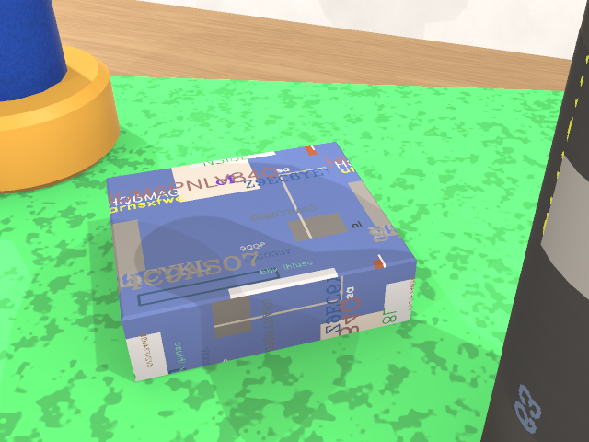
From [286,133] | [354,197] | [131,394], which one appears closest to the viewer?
[131,394]

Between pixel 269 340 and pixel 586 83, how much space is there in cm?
12.8

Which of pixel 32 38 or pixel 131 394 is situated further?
pixel 32 38

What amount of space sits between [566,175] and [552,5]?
479 millimetres

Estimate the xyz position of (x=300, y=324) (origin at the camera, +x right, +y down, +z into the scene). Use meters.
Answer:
(0.002, 0.031, 0.202)

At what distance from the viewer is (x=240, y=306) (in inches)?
7.53

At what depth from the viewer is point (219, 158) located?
30.0cm

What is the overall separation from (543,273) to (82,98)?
0.213 metres

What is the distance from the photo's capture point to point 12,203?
0.274 m

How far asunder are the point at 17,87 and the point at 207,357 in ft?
0.477

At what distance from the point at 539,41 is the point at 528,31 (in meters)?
0.012

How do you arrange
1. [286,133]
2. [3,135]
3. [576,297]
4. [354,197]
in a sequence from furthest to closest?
[286,133], [3,135], [354,197], [576,297]

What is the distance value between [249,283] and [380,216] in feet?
0.169

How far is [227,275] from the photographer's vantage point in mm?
195

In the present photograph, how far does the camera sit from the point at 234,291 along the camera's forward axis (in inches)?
7.48

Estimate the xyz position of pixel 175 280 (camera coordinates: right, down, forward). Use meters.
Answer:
(-0.035, 0.017, 0.194)

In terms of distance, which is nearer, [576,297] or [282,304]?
[576,297]

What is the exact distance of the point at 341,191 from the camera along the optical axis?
230 millimetres

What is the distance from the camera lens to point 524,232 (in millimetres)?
253

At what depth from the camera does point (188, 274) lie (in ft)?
0.643

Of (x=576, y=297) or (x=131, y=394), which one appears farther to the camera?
(x=131, y=394)

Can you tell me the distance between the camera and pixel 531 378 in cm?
13.0

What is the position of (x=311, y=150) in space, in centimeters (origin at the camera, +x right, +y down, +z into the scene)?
(0.6, -2.6, 25.2)
